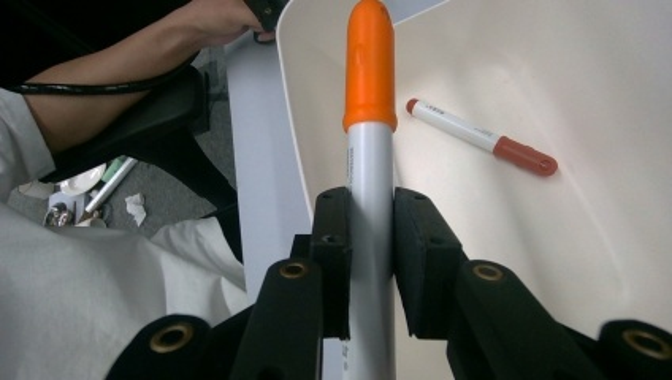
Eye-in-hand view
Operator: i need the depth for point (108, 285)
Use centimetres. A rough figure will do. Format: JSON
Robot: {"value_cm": 36}
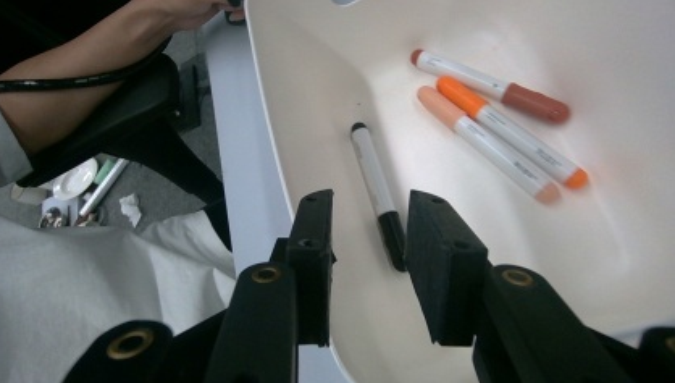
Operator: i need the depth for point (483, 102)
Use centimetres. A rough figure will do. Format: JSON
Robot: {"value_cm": 27}
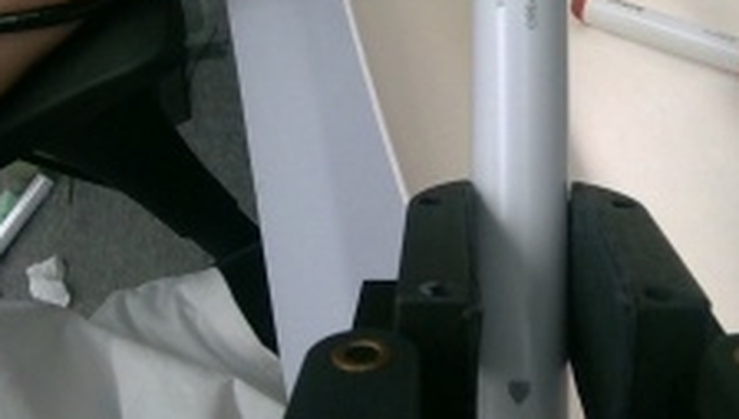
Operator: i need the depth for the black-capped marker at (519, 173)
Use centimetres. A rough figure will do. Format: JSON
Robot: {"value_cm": 9}
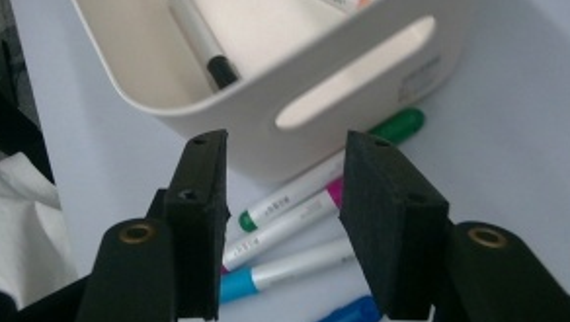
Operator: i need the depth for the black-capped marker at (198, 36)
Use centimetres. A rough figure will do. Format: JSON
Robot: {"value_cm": 31}
